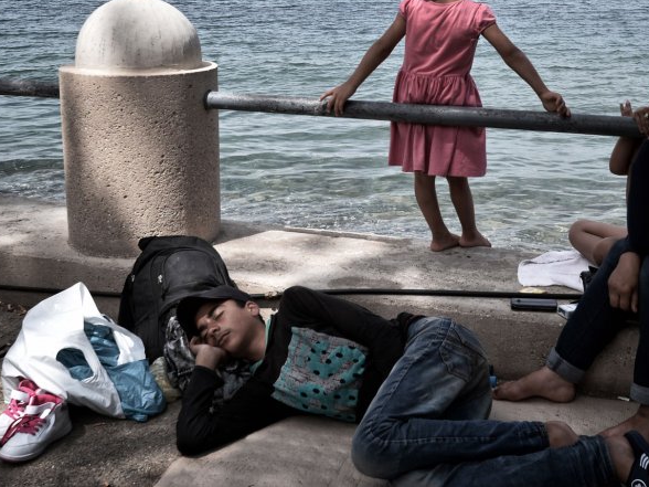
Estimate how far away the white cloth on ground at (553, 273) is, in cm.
373.6
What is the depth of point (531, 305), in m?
3.449
